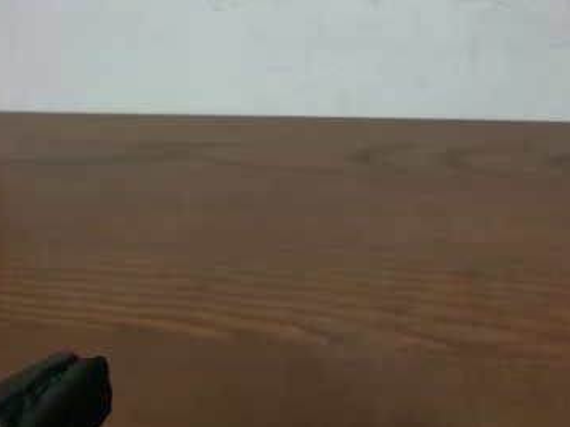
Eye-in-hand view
What's the z-distance of the surface at (325, 7) from the camera in inches? Round it.
Answer:
~22 inches.
What's the z-distance of the surface at (162, 126) from the camera in inches? Round it.
Answer:
~25 inches.
What's the z-distance of the surface at (443, 48) from the camera in inches? Round it.
Answer:
~22 inches.
What's the z-distance of the surface at (447, 397) from the camera in inches? Round it.
Answer:
~11 inches.
What's the z-distance of the surface at (297, 207) from the camera in inches? Round it.
Answer:
~18 inches.
What's the z-distance of the surface at (188, 167) from the camera in inches? Round it.
Answer:
~21 inches.
Tell me the distance from the camera to the surface at (42, 248). Use inches. Round it.
Answer:
~17 inches.
Estimate the real-world distance between the surface at (188, 167) and the surface at (443, 48). Use inches. Round it.
Answer:
~12 inches.
